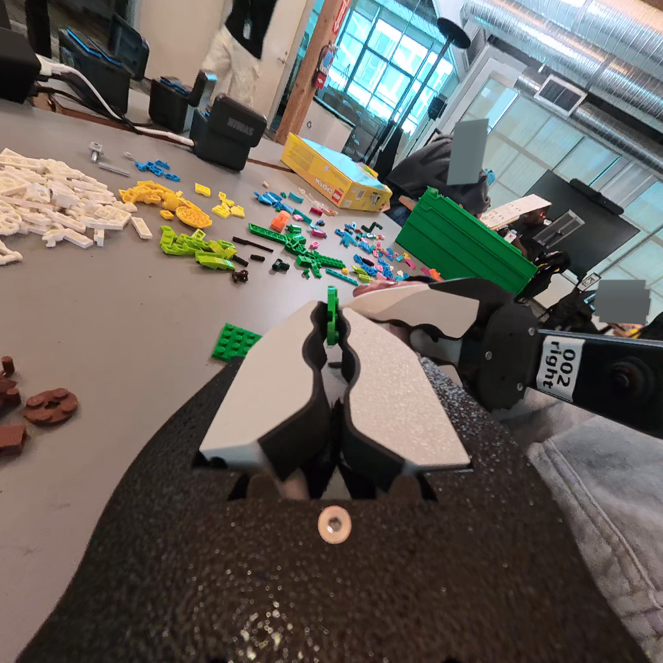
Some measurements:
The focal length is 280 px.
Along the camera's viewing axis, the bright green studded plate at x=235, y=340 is 20 cm out.
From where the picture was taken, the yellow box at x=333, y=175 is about 60 cm away.
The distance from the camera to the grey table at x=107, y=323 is 16 cm.
